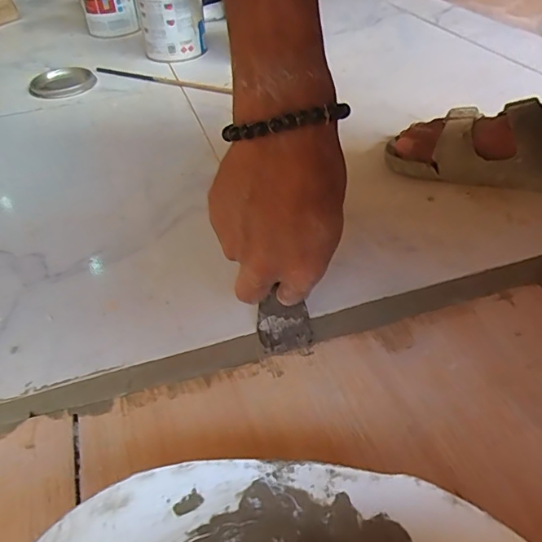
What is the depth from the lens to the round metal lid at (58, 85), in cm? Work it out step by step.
Opposite edges: (28, 88), (96, 78)
True size parallel to the image plane: about 11.4 cm
Apparent size = sqrt((96 - 28)^2 + (88 - 78)^2) = 69 px
Focal length: about 480 px
Depth = focal length * true size / apparent size = 480 * 11.4 / 69 = 79.3 cm
